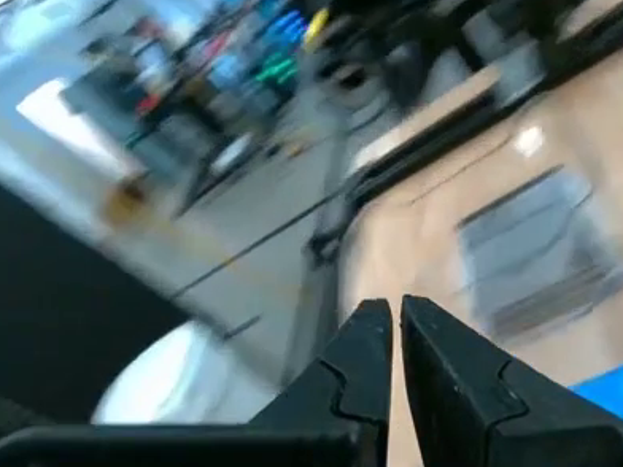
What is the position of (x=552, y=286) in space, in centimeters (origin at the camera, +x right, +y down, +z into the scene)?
(22.0, 4.9, 45.7)

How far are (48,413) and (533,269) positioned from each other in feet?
6.564

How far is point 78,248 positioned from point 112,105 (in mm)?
2571

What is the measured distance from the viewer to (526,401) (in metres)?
0.062

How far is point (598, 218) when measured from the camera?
46.7 centimetres

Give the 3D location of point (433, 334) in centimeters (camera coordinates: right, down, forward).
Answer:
(2.0, 1.7, 8.5)

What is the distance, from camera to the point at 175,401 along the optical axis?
4.707ft

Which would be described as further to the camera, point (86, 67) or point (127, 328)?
point (86, 67)

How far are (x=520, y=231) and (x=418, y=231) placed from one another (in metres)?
0.158

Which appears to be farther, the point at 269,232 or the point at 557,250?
the point at 269,232

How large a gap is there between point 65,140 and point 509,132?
4.594 m

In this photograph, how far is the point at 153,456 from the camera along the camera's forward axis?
37 millimetres

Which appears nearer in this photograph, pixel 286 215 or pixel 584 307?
pixel 584 307

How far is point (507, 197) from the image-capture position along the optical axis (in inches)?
22.88

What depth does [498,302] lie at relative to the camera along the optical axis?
492 millimetres

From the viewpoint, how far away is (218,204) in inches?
177.45

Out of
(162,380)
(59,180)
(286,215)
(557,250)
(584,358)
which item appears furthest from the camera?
(59,180)

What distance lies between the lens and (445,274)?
57.6 cm

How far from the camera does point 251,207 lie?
3.819 metres

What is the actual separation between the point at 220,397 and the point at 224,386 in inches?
1.74

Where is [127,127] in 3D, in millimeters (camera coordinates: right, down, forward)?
(-1573, -913, 4503)

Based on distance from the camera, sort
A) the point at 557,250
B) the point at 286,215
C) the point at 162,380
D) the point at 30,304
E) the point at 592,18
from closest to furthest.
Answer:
1. the point at 557,250
2. the point at 592,18
3. the point at 162,380
4. the point at 30,304
5. the point at 286,215

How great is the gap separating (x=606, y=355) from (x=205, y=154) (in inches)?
177.77
